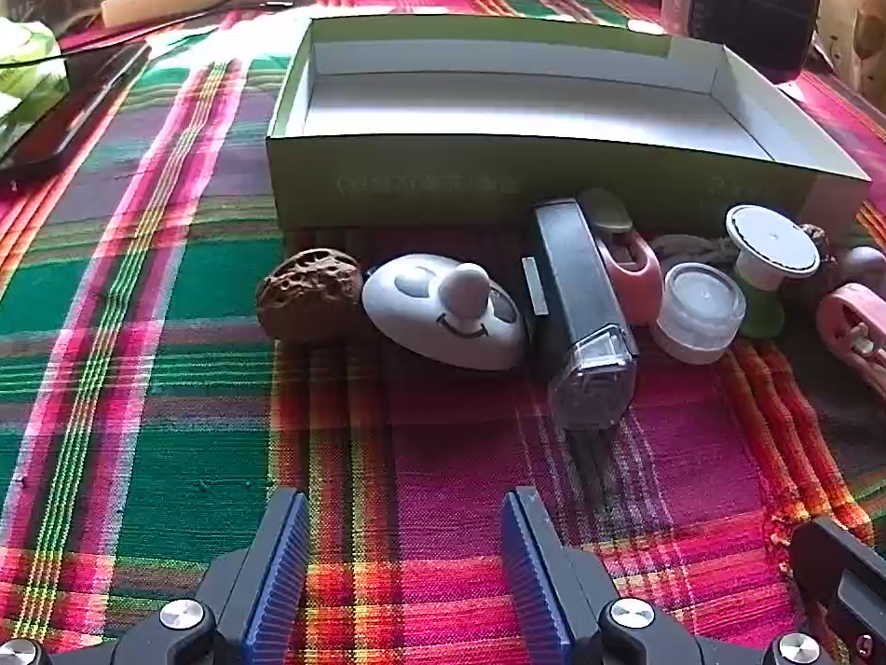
Say which is nearer to the lens: the black phone or the green-and-white spool.
green-and-white spool
What's the black light's width in cm? Round it. Number only.
2
How wide is the brown walnut-like ball where the fingers would close on it in cm? Round it. Number only.
3
Estimate the camera's range to the brown walnut-like ball. In cm, please. Round it. Number only.
14
Work out how far the pink clip is from the camera's viewpoint. In cm, please. Round it. Number only.
14
